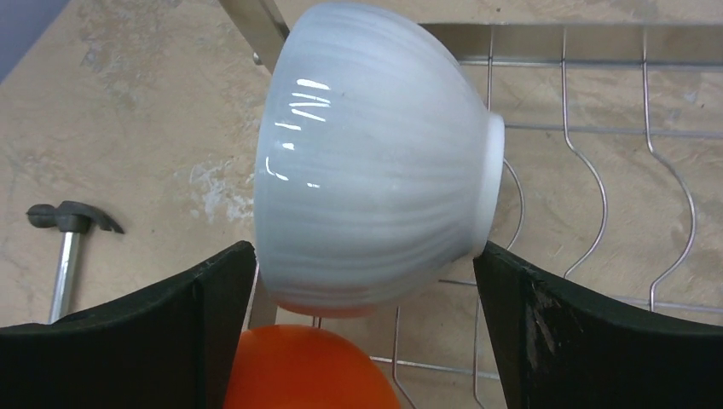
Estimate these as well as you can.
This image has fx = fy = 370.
Sideways, where's the orange bowl located at (302, 370) compared to the fingertips? Tell me briefly.
0.021 meters left, more or less.
Please estimate how far the hammer lies ahead of the gripper tips along its pointing axis. Tell me briefly.
Still 0.074 meters.
Is the hammer sitting left or right of the fingertips? Tell me briefly.
Left, judging by the image.
How far is it from the fingertips to the white ribbed bowl located at (383, 135)? Tell me briefly.
0.063 meters in a straight line.
